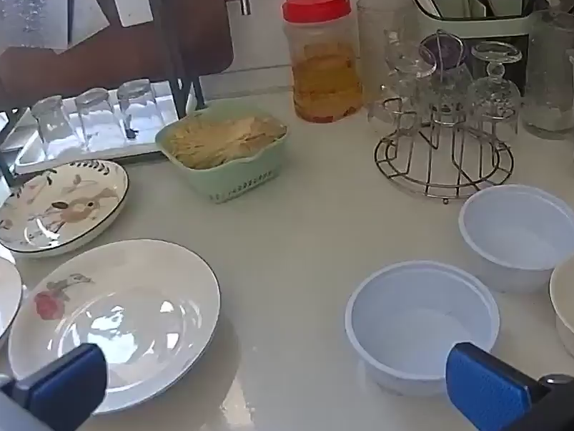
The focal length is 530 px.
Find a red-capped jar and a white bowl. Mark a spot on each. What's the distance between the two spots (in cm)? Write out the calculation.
Red-capped jar: at (318, 18), depth ≈ 64.3 cm
White bowl: at (409, 313), depth ≈ 43.4 cm
Gap in the image plane ≈ 34.1 cm
Depth gap = 64.3 - 43.4 = 20.9 cm
Straight-line distance = √(gap in the image plane² + depth gap²) = √(34.1² + 20.9²) = 40.0 cm
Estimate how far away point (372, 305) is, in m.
0.419
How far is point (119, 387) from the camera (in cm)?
40.9
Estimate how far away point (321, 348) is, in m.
0.427
